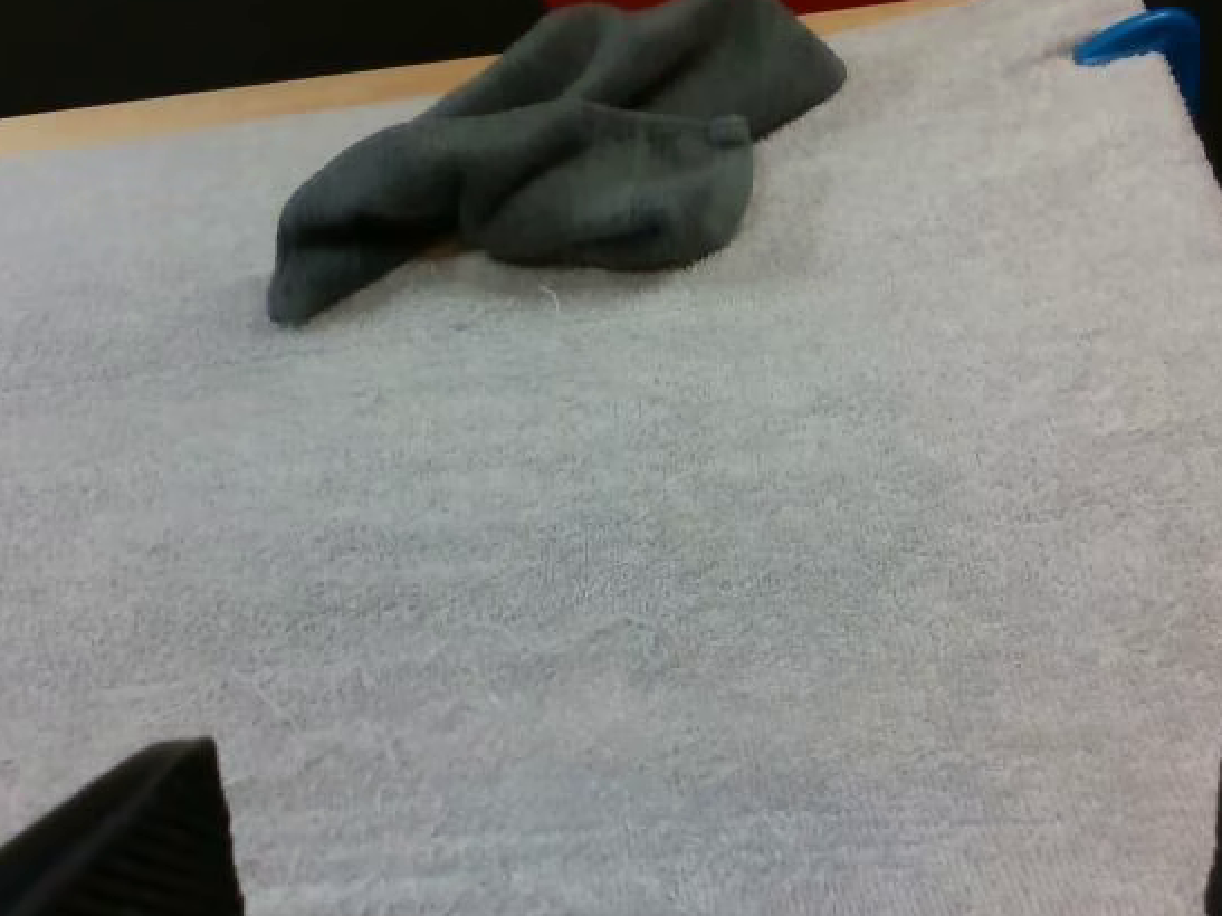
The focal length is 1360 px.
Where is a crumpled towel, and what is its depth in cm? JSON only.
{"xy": [573, 139], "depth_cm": 55.0}
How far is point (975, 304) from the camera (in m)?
0.497
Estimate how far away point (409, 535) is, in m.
0.461
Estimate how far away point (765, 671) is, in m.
0.396
